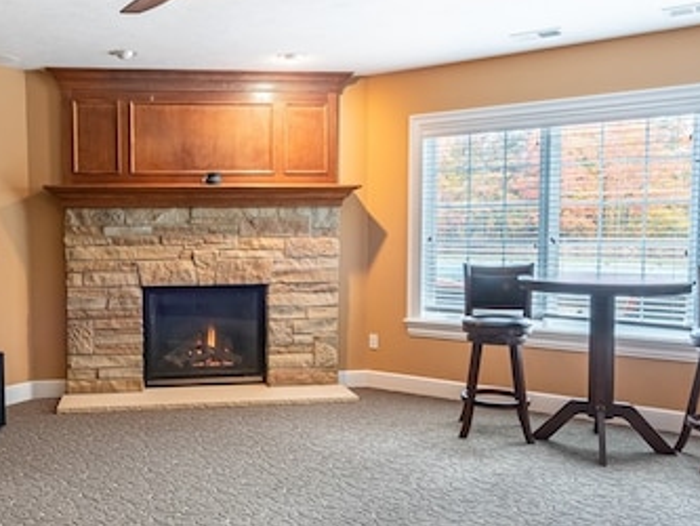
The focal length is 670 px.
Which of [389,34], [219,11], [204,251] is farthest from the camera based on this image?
[204,251]

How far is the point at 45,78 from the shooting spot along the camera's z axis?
475cm

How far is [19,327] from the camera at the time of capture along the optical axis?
4720mm

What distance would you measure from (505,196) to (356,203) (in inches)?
44.4

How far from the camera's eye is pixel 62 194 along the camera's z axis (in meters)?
4.65

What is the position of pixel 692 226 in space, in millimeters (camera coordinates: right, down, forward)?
(2084, -225, 4688)

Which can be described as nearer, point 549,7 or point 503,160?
point 549,7

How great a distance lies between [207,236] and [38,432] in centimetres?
190

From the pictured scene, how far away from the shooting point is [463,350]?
17.2 ft

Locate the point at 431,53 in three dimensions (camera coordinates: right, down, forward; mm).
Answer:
(531, -1451, 4886)

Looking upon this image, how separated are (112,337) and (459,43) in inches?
127

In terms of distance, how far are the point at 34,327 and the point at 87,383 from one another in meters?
0.60

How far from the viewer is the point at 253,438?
13.5 ft

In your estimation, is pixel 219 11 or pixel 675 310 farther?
pixel 675 310

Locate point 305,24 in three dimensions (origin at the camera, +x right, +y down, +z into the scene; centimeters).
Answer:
(-28, -140, 398)

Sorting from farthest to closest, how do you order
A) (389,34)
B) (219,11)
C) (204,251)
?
(204,251), (389,34), (219,11)

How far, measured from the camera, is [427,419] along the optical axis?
470 cm

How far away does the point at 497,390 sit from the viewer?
458 cm

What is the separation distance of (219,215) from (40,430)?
205cm

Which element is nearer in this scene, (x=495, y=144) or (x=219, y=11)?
(x=219, y=11)

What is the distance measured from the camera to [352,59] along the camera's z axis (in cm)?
492

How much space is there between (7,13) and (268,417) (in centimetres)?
300

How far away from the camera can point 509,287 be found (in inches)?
179
